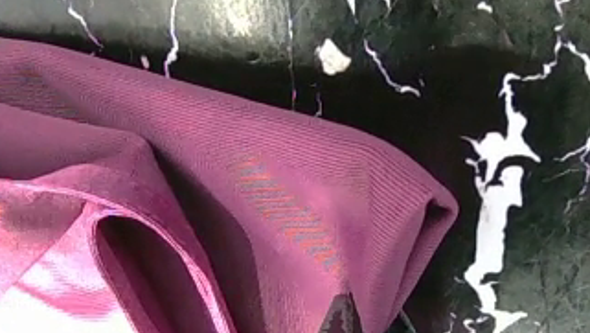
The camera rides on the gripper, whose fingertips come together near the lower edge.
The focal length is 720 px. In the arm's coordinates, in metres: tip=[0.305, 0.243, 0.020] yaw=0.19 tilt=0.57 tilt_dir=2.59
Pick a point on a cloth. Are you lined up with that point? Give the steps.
Cloth: at (45, 197)
Where the gripper would land: (393, 296)
Gap right in the image ≈ -0.062 m
Gap up in the image ≈ 0.026 m
Image right, in the arm's axes = (cos(yaw), sin(yaw)) = (cos(0.19), sin(0.19)) = (0.982, 0.189)
Image up, in the arm's axes = (-sin(yaw), cos(yaw)) = (-0.189, 0.982)
Move = gap right · image right + gap up · image up = -0.062 · (0.982, 0.189) + 0.026 · (-0.189, 0.982) = (-0.066, 0.014) m
New position = tip + move = (0.305, 0.243) + (-0.066, 0.014) = (0.239, 0.257) m
Distance to move = √((-0.066)² + 0.014²) = 0.067 m
Lined up (within 0.02 m)? 0.067 ≥ 0.02, so no
